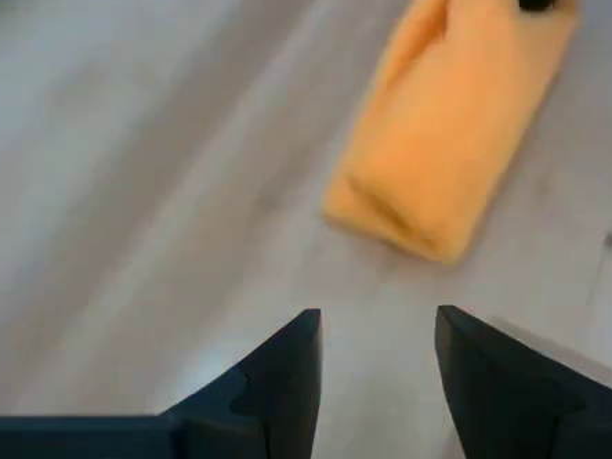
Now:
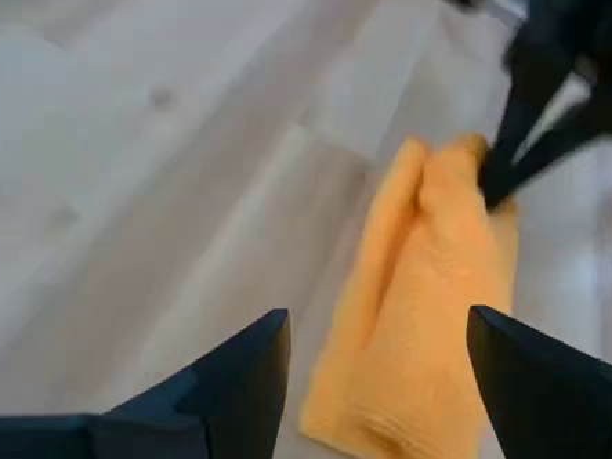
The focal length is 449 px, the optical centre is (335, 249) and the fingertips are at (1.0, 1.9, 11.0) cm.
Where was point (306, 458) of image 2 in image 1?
[329, 243]
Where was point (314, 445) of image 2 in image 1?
[335, 231]
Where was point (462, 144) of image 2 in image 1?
out of view
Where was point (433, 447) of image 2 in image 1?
[434, 217]
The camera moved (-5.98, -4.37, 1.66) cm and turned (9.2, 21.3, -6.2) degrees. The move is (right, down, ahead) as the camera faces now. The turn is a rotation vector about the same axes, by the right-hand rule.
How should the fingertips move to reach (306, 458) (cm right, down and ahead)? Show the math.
In image 1: (329, 243)
Lens distortion: small
Corrected for the turn = (329, 243) rotated by (-9.2, -21.3, 6.2) degrees = (148, 308)
Parallax in x = 148 - 306 = -158 px
Pixels from centre = 148 - 335 = -187 px
Depth = (focal length * move right - pixels from centre * move ahead) / parallax = (449 * (-5.98) - (-187) * 1.66) / (-158) = (-2685.02 - (-310.42)) / (-158) = -2374.6 / (-158) = 15.0 cm
Right of the camera = (x - centre x) * depth / focal length = (306 - 335) * 15.0 / 449 = -1.0 cm
Down from the camera = (y - centre y) * depth / focal length = (458 - 249) * 15.0 / 449 = 7.0 cm
Offset = (right, down, depth) - fingertips = (-1.0, 7.0, 15.0) - (1.0, 1.9, 11.0) = (-2.0, 5.1, 4.0) cm
Would the fingertips close on that exact spot? no
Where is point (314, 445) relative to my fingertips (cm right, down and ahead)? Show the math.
In image 1: (335, 231)
Lens distortion: small
Corrected for the turn = (335, 231) rotated by (-9.2, -21.3, 6.2) degrees = (157, 296)
Parallax in x = 157 - 314 = -157 px
Pixels from centre = 157 - 335 = -178 px
Depth = (focal length * move right - pixels from centre * move ahead) / parallax = (449 * (-5.98) - (-178) * 1.66) / (-157) = (-2685.02 - (-295.48)) / (-157) = -2389.54 / (-157) = 15.2 cm
Right of the camera = (x - centre x) * depth / focal length = (314 - 335) * 15.2 / 449 = -0.7 cm
Down from the camera = (y - centre y) * depth / focal length = (445 - 249) * 15.2 / 449 = 6.6 cm
Offset = (right, down, depth) - fingertips = (-0.7, 6.6, 15.2) - (1.0, 1.9, 11.0) = (-1.7, 4.7, 4.2) cm
Would the fingertips close on that exact spot? no
